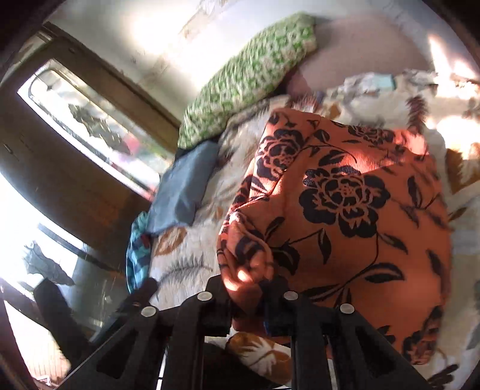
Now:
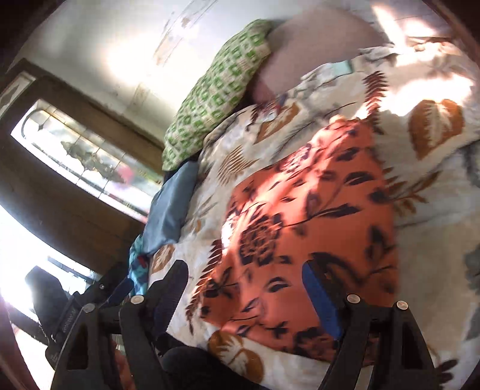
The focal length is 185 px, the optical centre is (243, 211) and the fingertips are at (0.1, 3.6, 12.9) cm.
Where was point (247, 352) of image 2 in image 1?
[276, 353]
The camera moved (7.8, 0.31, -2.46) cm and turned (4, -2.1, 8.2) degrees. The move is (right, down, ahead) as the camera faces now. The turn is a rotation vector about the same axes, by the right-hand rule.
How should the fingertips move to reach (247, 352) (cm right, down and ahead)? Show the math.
Same point in image 1: (276, 353)
Lens distortion: too large to triangulate
Depth ≈ 20.6 cm
Right of the camera ≈ 0.5 cm
Down from the camera ≈ 19.9 cm
From the fingertips = (right, down, depth) - fingertips = (0.5, 19.9, 20.6) - (0.1, 3.6, 12.9) = (0.4, 16.3, 7.7) cm
If I closed now, would that point be between the fingertips? no
